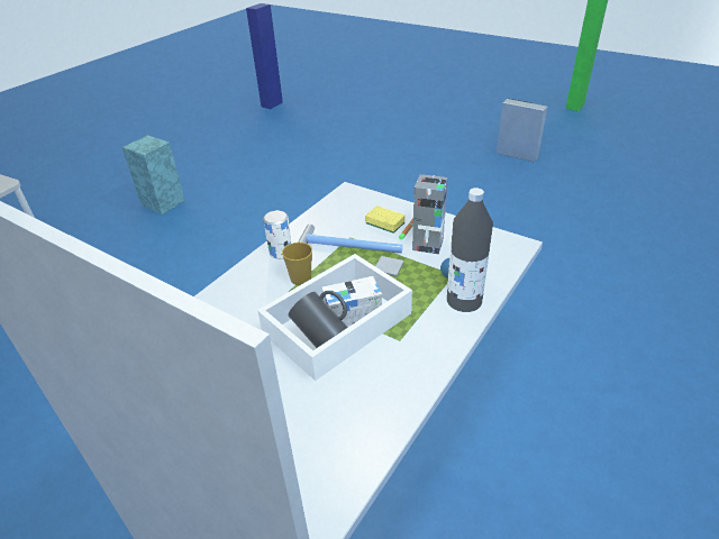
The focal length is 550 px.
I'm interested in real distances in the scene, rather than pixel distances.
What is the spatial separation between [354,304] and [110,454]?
590mm

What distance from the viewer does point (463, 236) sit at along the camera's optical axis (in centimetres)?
119.9

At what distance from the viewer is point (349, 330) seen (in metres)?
1.189

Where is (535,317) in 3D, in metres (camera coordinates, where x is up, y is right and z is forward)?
(-0.201, 0.740, 2.306)

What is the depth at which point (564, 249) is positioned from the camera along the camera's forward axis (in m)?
2.661

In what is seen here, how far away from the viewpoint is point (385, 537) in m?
1.612

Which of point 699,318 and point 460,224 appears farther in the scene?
point 699,318

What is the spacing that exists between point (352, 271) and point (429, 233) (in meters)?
0.242

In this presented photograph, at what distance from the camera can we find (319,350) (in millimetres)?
1145

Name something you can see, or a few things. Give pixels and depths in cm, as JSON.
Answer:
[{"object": "box", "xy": [429, 213], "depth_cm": 144.0}, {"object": "hammer", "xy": [347, 241], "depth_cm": 153.6}, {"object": "mug", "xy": [318, 317], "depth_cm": 118.7}]

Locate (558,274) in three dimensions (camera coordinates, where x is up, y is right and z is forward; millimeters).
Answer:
(-23, 916, 2518)

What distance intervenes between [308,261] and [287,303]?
144mm

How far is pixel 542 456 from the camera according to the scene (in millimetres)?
1799

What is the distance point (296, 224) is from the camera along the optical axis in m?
1.657

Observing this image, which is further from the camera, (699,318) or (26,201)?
(26,201)

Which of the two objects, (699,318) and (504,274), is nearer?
(504,274)

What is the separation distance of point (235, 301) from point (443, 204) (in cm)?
59.1

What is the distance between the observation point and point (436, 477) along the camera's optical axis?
1753mm
